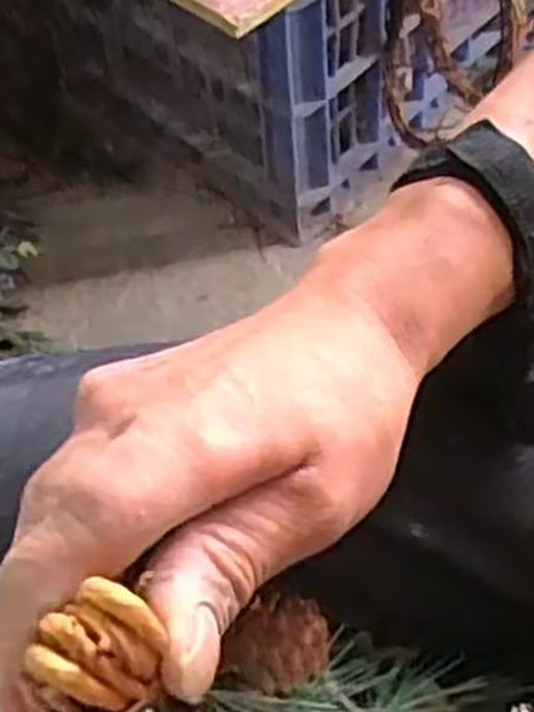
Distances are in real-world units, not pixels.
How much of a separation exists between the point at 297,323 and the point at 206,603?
0.09m

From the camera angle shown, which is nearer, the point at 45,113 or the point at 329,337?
the point at 329,337

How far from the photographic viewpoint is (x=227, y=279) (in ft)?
3.38

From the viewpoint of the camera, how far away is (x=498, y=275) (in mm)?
308

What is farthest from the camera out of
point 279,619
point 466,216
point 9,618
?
point 466,216

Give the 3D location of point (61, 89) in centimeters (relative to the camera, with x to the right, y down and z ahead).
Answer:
(-24.6, -31.9, 113.2)

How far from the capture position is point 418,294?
29.4cm

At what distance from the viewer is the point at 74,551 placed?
21.7cm

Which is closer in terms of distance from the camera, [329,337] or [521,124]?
[329,337]

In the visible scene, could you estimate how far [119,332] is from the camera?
103.5 centimetres

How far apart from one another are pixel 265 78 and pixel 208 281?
249 mm

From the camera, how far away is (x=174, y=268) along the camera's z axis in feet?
3.41

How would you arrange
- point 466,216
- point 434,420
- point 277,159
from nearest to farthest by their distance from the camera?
1. point 466,216
2. point 434,420
3. point 277,159

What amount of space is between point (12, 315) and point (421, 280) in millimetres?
734

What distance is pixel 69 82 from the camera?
3.705 ft

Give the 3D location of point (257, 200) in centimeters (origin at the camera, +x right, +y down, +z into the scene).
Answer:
(-1.1, -17.6, 107.1)

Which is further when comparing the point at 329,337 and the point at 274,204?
the point at 274,204

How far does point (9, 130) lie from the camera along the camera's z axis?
115.9 centimetres

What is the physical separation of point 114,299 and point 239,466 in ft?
2.68

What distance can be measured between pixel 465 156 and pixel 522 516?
0.424 feet

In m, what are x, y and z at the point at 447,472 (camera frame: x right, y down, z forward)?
(0.064, 0.041, 0.339)

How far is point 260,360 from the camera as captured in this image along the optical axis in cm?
26.5

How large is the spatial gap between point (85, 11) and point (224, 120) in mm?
203
